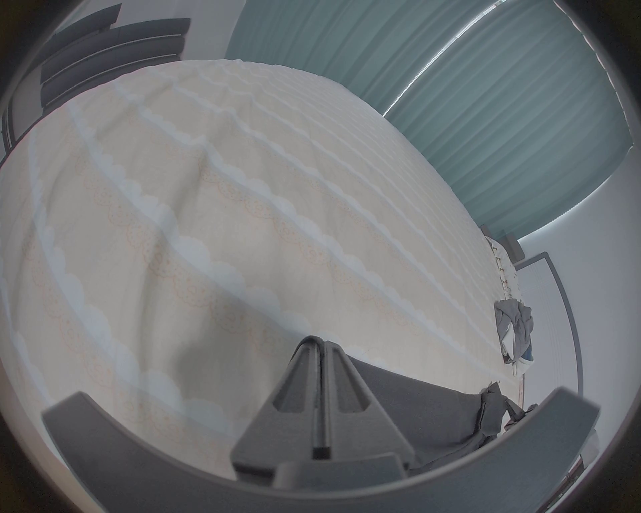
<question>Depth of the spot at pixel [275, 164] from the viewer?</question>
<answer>0.168m</answer>
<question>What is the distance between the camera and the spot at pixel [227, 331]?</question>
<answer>0.091m</answer>
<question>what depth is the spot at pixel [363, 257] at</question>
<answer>0.176m</answer>
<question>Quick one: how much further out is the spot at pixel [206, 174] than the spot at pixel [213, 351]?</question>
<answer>0.040m</answer>
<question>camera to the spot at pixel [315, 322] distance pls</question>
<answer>0.122m</answer>
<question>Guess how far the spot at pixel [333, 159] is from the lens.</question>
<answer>0.231m</answer>
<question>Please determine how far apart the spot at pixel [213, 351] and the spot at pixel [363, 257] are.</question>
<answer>0.151m</answer>
